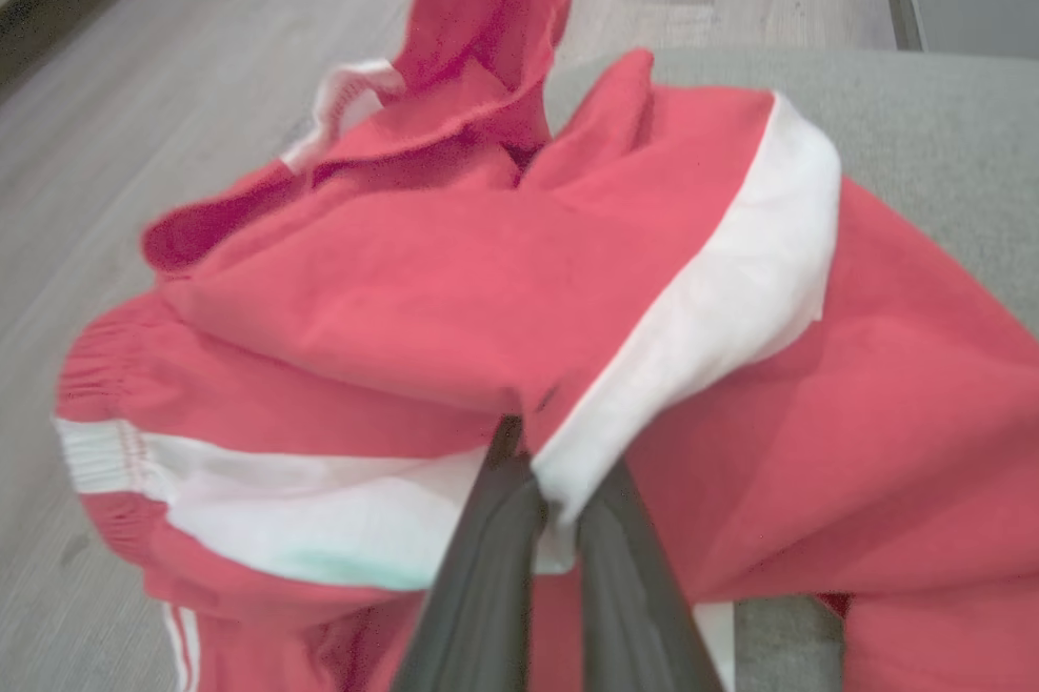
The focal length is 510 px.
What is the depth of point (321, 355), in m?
0.102
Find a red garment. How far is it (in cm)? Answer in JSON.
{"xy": [386, 308], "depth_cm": 10.3}
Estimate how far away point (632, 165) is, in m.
0.124
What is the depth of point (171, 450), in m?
0.121
